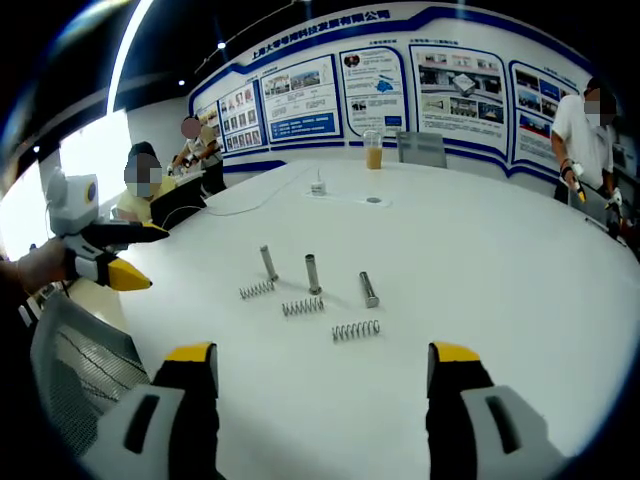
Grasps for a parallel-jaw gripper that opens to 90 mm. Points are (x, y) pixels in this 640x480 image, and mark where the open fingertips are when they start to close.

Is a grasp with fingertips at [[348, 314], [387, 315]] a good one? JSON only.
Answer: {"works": false, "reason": "misses"}

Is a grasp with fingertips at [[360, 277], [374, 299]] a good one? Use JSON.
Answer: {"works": false, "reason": "too_narrow"}

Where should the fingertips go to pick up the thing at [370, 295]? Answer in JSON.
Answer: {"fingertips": [[355, 291], [378, 287]]}

